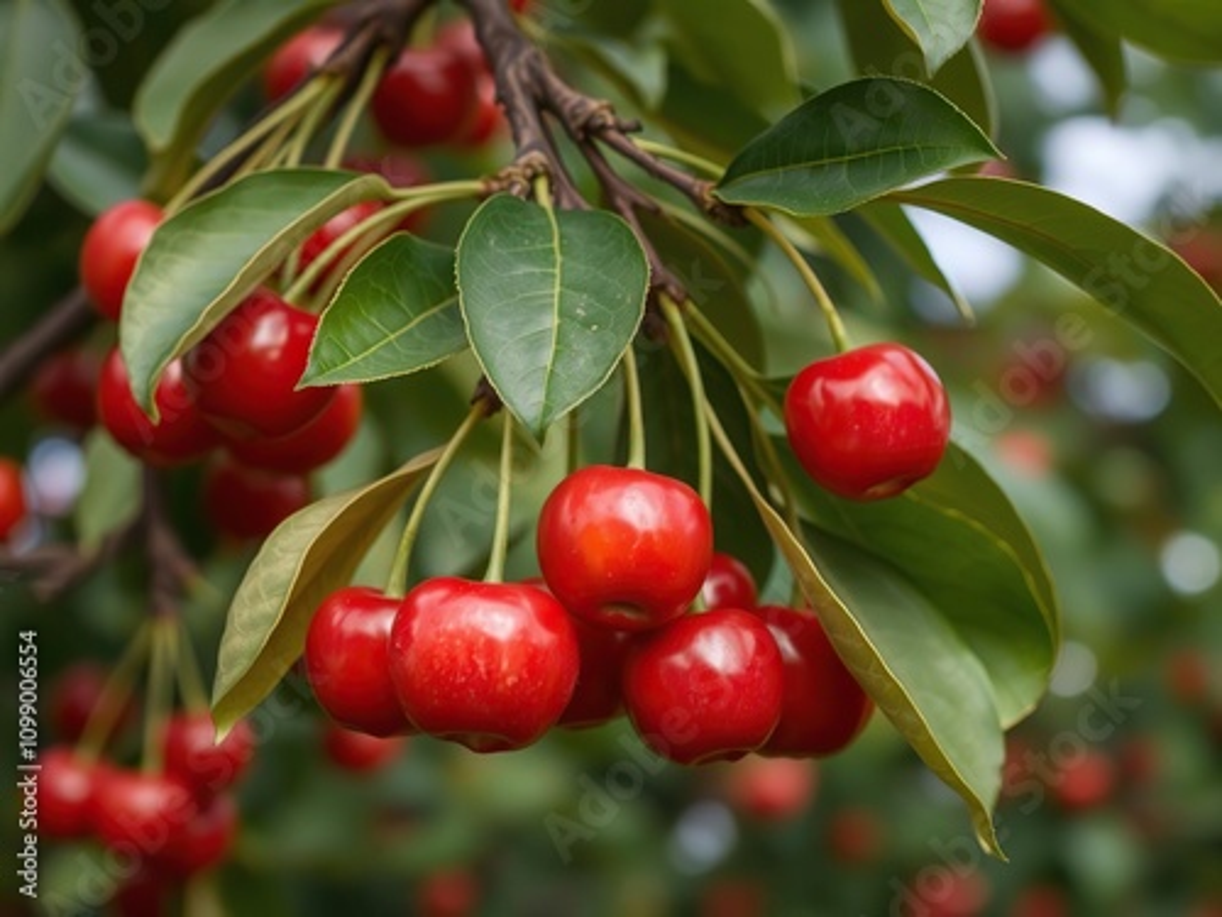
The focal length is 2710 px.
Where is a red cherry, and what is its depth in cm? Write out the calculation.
Position in the image: (482, 661)
Edge pixels: (392, 634), (573, 688)
Size in the image = √((573 - 392)² + (688 - 634)²) = 189 px
Physical size ≈ 2.2 cm
Depth = focal length × physical size / size in the image = 2710 × 2.2 / 189 = 31.5 cm
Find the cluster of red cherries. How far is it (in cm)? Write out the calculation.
Position in the image: (592, 641)
Edge pixels: (309, 637), (837, 656)
Size in the image = √((837 - 309)² + (656 - 637)²) = 528 px
Physical size ≈ 6.4 cm
Depth = focal length × physical size / size in the image = 2710 × 6.4 / 528 = 32.8 cm
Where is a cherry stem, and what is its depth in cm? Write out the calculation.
Position in the image: (697, 397)
Edge pixels: (670, 299), (712, 507)
Size in the image = √((712 - 670)² + (507 - 299)²) = 212 px
Physical size ≈ 2.7 cm
Depth = focal length × physical size / size in the image = 2710 × 2.7 / 212 = 34.5 cm
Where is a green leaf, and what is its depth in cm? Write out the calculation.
Position in the image: (905, 666)
Edge pixels: (761, 500), (1003, 857)
Size in the image = √((1003 - 761)² + (857 - 500)²) = 431 px
Physical size ≈ 5.6 cm
Depth = focal length × physical size / size in the image = 2710 × 5.6 / 431 = 35.2 cm
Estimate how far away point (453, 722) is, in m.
0.322
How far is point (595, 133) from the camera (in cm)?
37.0
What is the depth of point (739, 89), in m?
0.457
